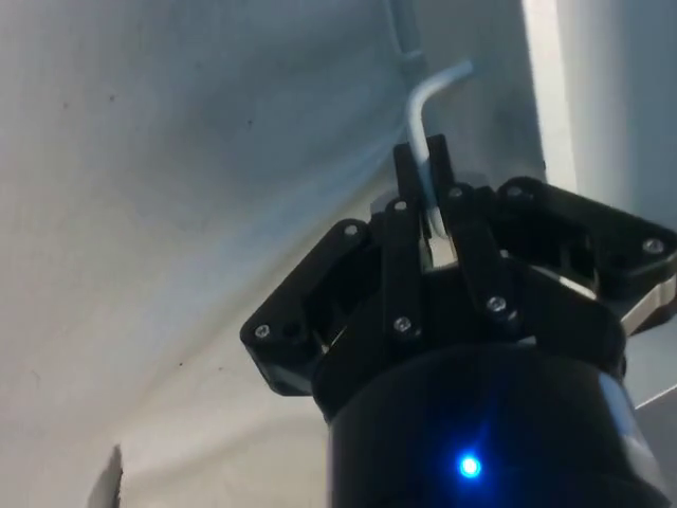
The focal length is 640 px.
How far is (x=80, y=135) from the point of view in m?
0.446

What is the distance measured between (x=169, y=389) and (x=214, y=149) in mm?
213

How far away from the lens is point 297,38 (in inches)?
18.95

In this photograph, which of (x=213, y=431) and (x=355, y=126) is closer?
(x=355, y=126)

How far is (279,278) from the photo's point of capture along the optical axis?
0.558 m

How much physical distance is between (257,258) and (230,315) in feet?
0.184

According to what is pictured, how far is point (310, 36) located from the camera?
48.4cm

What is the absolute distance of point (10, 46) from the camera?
408mm

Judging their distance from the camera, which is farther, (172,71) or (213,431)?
(213,431)

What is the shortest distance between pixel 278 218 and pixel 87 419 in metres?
0.229

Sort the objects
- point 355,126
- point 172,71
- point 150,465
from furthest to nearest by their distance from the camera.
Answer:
point 150,465 → point 355,126 → point 172,71

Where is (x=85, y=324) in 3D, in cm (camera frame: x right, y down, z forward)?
(-19.8, 4.6, 50.2)

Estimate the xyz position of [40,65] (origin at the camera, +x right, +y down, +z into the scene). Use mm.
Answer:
(-194, -129, 419)

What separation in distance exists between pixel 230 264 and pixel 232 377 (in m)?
0.112

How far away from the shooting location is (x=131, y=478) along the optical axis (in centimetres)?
57.5

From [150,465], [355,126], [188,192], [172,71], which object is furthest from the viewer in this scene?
[150,465]

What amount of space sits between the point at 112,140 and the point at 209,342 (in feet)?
0.622

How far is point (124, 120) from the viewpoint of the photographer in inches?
17.87

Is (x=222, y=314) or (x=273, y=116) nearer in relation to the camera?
(x=273, y=116)

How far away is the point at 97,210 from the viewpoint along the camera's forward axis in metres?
0.471

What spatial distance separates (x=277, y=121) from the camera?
19.71 inches

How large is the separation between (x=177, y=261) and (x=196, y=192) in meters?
0.059

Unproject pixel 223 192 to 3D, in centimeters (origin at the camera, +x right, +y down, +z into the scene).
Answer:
(-9.2, -5.8, 50.5)
